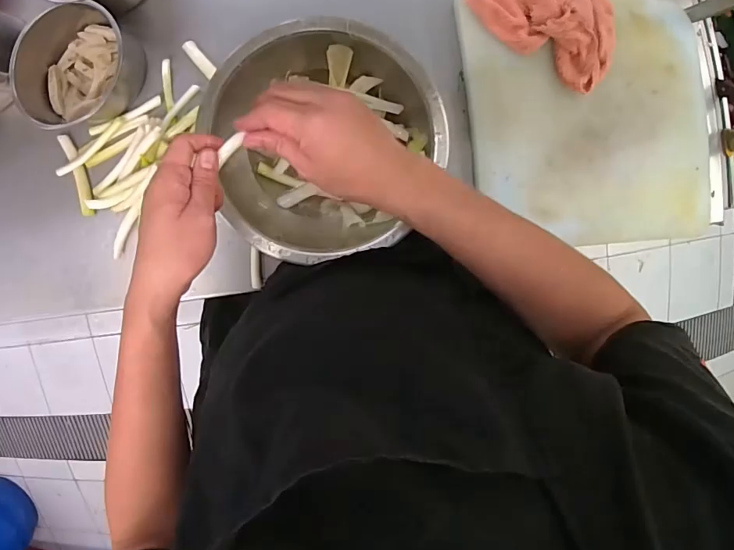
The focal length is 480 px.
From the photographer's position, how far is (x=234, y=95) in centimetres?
52.1

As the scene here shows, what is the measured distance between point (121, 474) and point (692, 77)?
0.871 m

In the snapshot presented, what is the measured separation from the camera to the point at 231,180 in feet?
1.740

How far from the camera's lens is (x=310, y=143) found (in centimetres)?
34.4

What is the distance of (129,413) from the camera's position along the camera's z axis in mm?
349

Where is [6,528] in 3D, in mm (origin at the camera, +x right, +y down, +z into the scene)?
(-1454, 1098, 1389)

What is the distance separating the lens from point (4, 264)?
1181mm

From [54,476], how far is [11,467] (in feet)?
0.787

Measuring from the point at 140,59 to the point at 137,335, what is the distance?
0.389 m

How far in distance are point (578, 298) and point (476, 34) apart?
340mm

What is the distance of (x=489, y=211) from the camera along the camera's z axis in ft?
1.264

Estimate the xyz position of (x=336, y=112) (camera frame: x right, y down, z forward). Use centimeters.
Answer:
(-2.0, -11.9, 34.1)

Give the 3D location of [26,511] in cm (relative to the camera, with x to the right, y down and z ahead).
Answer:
(-148.5, 110.2, 157.7)

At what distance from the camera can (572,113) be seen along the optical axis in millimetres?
550

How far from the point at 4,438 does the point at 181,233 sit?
2020 mm

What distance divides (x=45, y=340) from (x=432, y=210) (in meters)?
1.685

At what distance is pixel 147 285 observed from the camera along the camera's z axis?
0.339 metres

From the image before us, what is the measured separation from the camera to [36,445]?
5.154 ft
